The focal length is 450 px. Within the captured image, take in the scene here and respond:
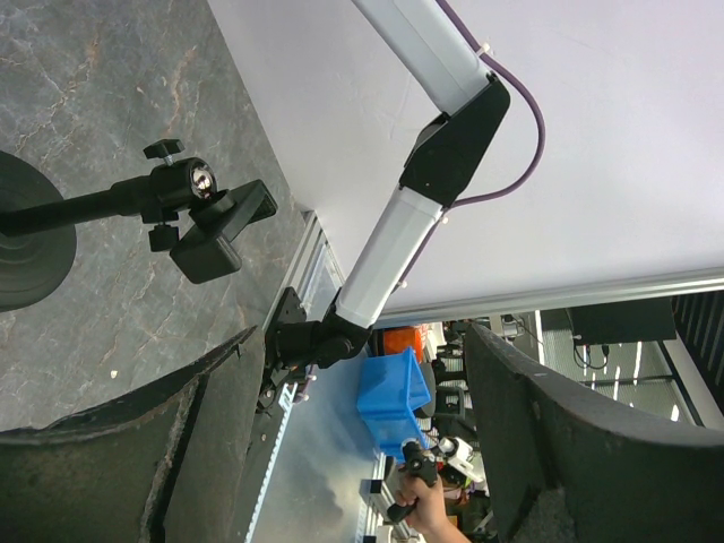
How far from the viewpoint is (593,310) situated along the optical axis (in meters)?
1.029

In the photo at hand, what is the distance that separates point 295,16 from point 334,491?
2.491ft

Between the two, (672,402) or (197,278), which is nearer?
(197,278)

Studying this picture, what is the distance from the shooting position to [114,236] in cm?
39.9

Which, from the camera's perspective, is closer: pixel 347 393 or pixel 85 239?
pixel 85 239

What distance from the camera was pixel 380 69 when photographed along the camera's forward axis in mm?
675

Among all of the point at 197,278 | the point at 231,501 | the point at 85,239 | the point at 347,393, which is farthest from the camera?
the point at 347,393

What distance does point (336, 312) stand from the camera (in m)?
0.569

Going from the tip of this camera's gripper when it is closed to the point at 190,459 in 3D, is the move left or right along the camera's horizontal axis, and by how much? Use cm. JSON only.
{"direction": "left", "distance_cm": 3.1}

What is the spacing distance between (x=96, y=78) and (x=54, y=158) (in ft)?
0.333

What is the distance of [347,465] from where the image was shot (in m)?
0.836

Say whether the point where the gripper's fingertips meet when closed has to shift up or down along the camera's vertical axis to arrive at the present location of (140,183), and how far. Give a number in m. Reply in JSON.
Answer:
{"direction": "up", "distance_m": 0.068}

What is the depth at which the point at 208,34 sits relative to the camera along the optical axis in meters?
0.597

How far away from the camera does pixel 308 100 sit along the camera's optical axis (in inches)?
28.21

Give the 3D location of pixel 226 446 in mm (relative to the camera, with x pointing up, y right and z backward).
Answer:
(-40, -33, -102)

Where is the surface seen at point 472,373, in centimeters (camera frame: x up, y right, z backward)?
(-2.9, 2.9, -12.5)

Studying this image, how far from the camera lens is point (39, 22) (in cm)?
35.8

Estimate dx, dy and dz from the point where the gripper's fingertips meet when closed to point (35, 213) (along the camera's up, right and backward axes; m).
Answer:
(0.057, -0.212, -0.131)

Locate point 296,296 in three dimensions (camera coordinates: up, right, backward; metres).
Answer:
(-0.039, -0.117, -0.724)

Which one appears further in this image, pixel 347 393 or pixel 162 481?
pixel 347 393

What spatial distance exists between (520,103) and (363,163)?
0.896 ft

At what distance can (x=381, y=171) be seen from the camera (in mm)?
788

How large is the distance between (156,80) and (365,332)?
0.379 m

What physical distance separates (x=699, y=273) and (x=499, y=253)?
37.8 cm

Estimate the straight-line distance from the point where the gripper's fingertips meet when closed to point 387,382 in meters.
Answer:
0.812

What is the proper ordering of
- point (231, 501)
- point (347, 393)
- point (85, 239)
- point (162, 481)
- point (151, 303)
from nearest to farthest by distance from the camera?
1. point (162, 481)
2. point (231, 501)
3. point (85, 239)
4. point (151, 303)
5. point (347, 393)

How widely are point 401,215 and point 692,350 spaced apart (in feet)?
13.741
